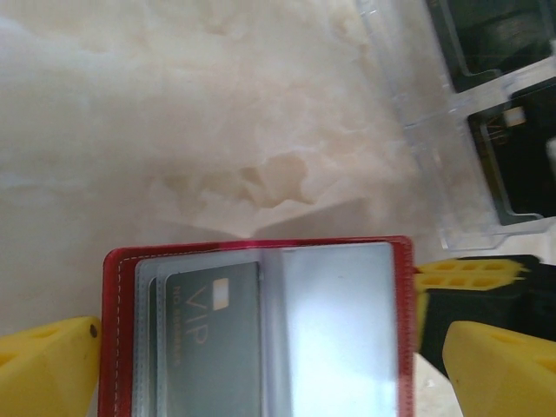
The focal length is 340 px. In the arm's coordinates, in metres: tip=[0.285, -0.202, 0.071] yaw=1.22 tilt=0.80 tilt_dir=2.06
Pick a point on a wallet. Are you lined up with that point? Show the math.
Wallet: pixel (244, 327)
Where the gripper would land if lowered straight down: (224, 317)
Error right in the picture: about 0.009 m
Error up in the picture: about -0.005 m
Picture right, in the arm's axes = (cos(yaw), sin(yaw)) = (cos(1.22), sin(1.22)) = (0.344, 0.939)
Picture up, in the arm's axes = (-sin(yaw), cos(yaw)) = (-0.939, 0.344)
Move = error right * picture right + error up * picture up = 0.009 * (0.344, 0.939) + (-0.005) * (-0.939, 0.344) = (0.008, 0.007) m
Goal = tip + move = (0.285, -0.202) + (0.008, 0.007) = (0.293, -0.195) m
Length of the move = sqrt(0.008^2 + 0.007^2) = 0.011 m
Lined up (within 0.02 m)? 0.011 < 0.02, so yes
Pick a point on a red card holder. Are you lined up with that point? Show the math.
Red card holder: pixel (120, 262)
Where the gripper would land if lowered straight down: (224, 317)
Error right in the picture: about -0.035 m
Error up in the picture: about 0.019 m
Picture right, in the arm's axes = (cos(yaw), sin(yaw)) = (cos(1.22), sin(1.22)) = (0.344, 0.939)
Picture up, in the arm's axes = (-sin(yaw), cos(yaw)) = (-0.939, 0.344)
Move = error right * picture right + error up * picture up = -0.035 * (0.344, 0.939) + 0.019 * (-0.939, 0.344) = (-0.030, -0.026) m
Goal = tip + move = (0.285, -0.202) + (-0.030, -0.026) = (0.255, -0.228) m
Length of the move = sqrt((-0.030)^2 + (-0.026)^2) = 0.040 m
Lined up (within 0.02 m)? 0.040 >= 0.02, so no
